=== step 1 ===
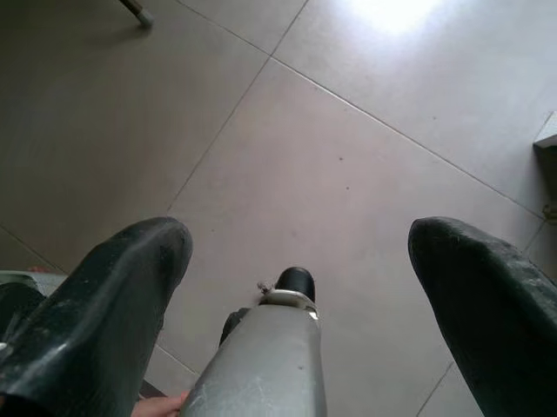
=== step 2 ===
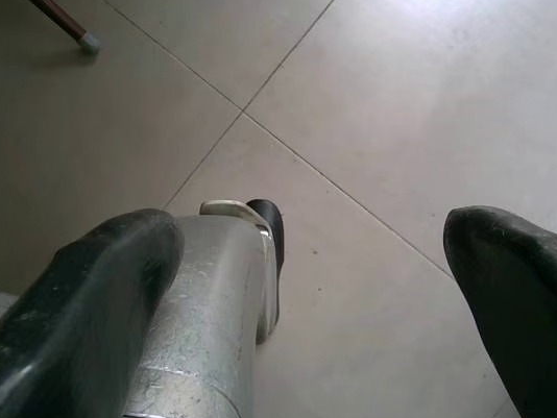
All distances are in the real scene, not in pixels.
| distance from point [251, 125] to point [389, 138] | 204mm |
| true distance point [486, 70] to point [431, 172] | 175mm |
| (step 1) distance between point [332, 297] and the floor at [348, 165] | 238mm |
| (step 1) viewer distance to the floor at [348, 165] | 641mm |
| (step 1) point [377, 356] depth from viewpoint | 618mm |
